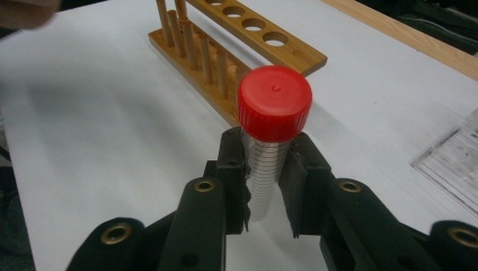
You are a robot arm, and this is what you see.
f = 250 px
### is the red cap near 274,95 over 0.79 cm wide
Yes or no?
yes

### distance from camera to the red cap near 274,95 in centimetres? A rough figure will do. Tell me briefly.
About 6 cm.

